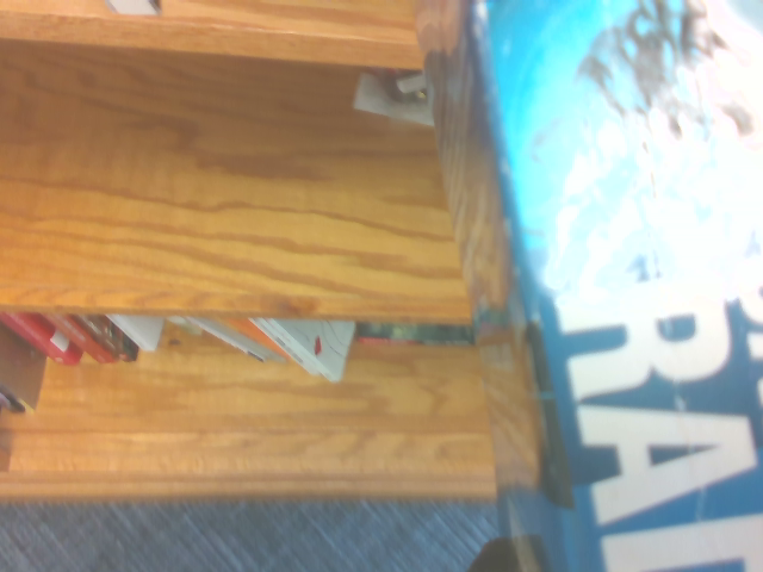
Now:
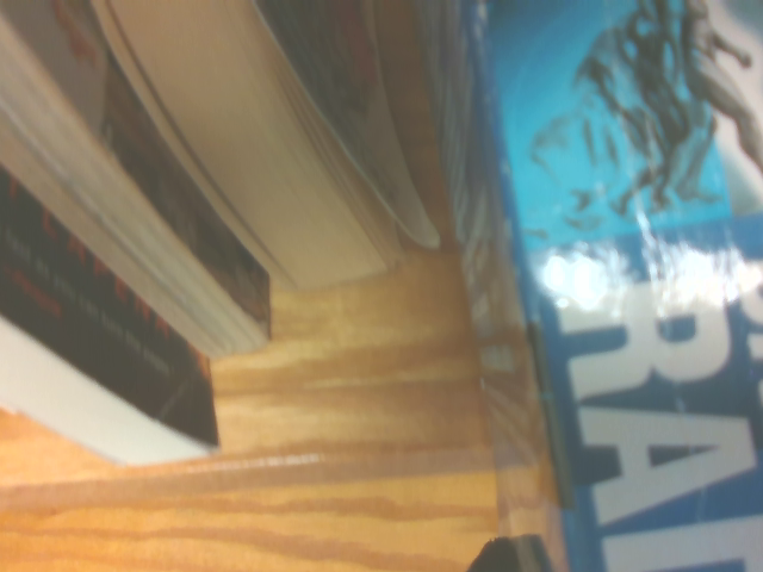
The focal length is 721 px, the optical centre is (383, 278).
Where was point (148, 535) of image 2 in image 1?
[111, 242]
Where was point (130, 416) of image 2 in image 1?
out of view
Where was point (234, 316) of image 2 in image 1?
out of view
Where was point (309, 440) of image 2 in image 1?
[210, 20]
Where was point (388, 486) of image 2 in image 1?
[291, 233]
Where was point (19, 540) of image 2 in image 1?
[14, 235]
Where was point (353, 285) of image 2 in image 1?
out of view
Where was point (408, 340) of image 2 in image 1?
out of view
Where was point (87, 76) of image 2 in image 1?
out of view
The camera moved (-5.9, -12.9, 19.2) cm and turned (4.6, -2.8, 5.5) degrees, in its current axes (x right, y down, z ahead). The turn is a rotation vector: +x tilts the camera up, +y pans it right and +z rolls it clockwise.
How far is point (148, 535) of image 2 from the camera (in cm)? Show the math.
Match in image 1: (111, 242)
Lens distortion: small
Without the rotation = (111, 242) rotated by (-4.6, 2.8, -5.5) degrees = (151, 324)
Disparity in y = 324 - 535 = -211 px
Pixels from centre = 324 - 278 = 46 px
Depth = (focal length · move down - pixels from centre · move ahead) / disparity = (721 · (-12.9) - 46 · 19.2) / (-211) = (-9300.9 - 883.2) / (-211) = -10184.1 / (-211) = 48.3 cm
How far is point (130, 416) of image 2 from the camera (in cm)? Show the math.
Match in image 1: out of view, so can't triangulate
Depth ≈ 14.9 cm
